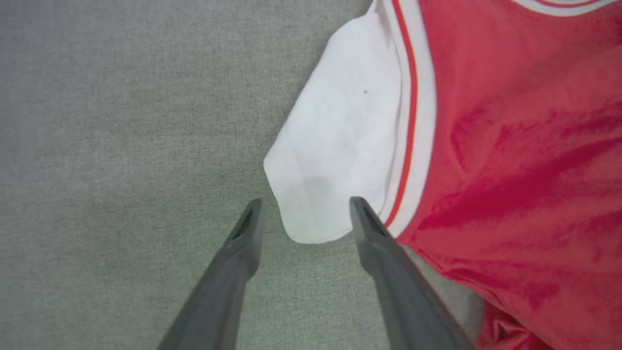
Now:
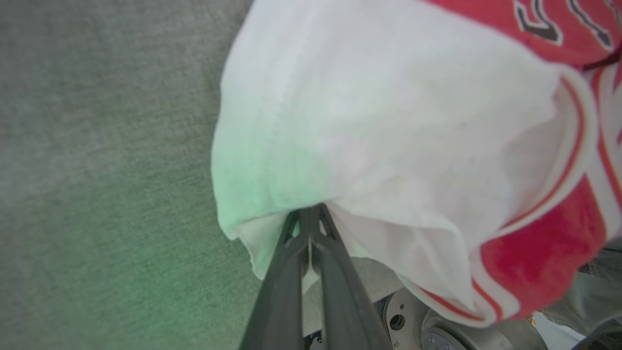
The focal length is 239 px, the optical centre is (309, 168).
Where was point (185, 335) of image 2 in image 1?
out of view
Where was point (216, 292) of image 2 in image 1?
out of view
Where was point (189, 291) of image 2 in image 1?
out of view
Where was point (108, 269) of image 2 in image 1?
out of view
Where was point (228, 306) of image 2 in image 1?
out of view
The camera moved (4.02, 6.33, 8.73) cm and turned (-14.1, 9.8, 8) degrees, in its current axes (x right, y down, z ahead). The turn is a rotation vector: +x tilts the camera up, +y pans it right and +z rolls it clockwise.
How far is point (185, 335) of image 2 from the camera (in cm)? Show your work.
In image 1: out of view, so can't triangulate
Depth by eye: about 10.3 cm
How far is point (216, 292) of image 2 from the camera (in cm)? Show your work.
In image 1: out of view, so can't triangulate
Depth by eye: about 10.3 cm
